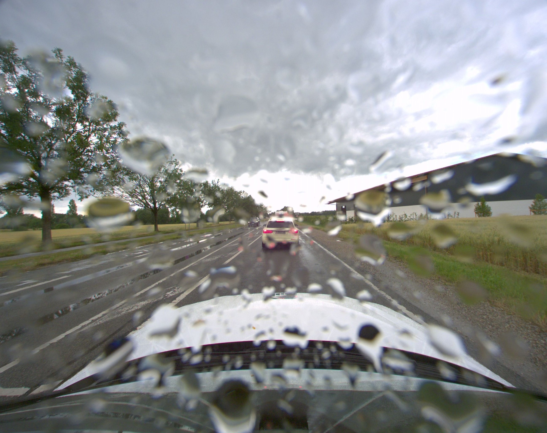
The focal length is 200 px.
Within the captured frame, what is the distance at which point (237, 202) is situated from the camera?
69.1 metres

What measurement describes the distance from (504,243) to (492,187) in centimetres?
3791

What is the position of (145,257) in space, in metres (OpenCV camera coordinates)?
(-5.89, 1.84, 9.15)

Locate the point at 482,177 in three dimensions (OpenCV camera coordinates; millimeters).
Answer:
(32819, -5943, 32805)

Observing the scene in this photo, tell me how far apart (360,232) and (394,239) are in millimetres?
5804

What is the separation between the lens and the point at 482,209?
27.7 m

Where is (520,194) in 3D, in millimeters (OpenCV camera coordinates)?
(38906, -3268, 32703)

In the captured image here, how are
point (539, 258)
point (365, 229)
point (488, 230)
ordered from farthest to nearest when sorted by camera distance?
1. point (365, 229)
2. point (488, 230)
3. point (539, 258)

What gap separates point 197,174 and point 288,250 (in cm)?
4040

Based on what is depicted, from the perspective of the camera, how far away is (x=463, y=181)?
3295cm

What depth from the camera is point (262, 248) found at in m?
9.80

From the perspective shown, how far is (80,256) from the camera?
10.5 metres

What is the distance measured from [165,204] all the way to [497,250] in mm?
33540

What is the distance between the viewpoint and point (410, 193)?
38.1 meters

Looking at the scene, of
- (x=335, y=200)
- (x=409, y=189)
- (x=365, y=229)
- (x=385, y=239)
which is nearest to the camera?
(x=385, y=239)

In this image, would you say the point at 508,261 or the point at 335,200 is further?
the point at 335,200

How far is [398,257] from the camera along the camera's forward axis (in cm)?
730

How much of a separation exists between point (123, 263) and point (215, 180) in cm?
5123

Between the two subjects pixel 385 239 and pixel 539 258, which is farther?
pixel 385 239

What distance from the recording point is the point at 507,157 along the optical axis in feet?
108

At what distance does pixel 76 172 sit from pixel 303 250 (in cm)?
1862

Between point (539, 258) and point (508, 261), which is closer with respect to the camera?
point (539, 258)

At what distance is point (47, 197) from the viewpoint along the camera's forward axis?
51.3ft
